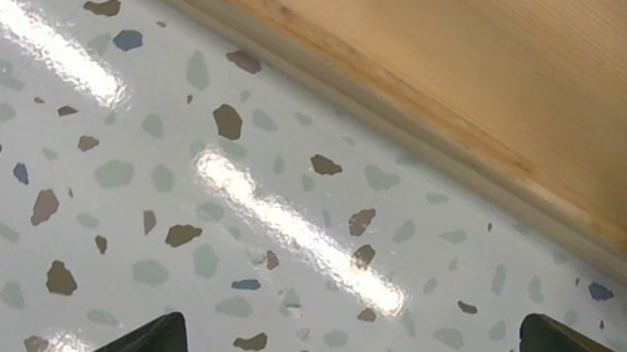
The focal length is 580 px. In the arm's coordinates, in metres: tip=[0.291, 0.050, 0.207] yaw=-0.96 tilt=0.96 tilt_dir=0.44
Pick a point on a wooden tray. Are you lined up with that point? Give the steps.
Wooden tray: at (515, 34)
Where the gripper would land if lowered straight down: (279, 308)
Error right in the image ≈ 0.151 m
Error up in the image ≈ 0.177 m
Image right, in the arm's axes = (cos(yaw), sin(yaw)) = (cos(-0.96), sin(-0.96)) = (0.574, -0.819)
Image up, in the arm's axes = (-sin(yaw), cos(yaw)) = (0.819, 0.574)
Move = error right × image right + error up × image up = 0.151 × (0.574, -0.819) + 0.177 × (0.819, 0.574) = (0.232, -0.022) m
New position = tip + move = (0.291, 0.050) + (0.232, -0.022) = (0.523, 0.028) m
Length of the move = √(0.232² + (-0.022)²) = 0.233 m
Lined up (within 0.02 m)? 0.233 ≥ 0.02, so no
